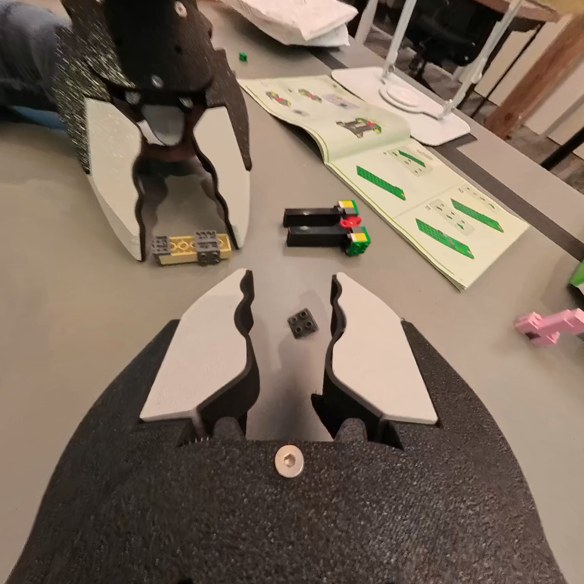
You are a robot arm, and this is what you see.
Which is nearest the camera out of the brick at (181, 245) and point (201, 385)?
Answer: Point (201, 385).
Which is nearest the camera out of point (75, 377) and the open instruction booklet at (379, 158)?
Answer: Point (75, 377).
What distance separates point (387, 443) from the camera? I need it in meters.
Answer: 0.064 m.
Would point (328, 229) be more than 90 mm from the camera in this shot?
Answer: Yes.
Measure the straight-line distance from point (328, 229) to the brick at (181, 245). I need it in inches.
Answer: 4.5 in.
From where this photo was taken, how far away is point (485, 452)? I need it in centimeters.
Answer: 5.5 cm.
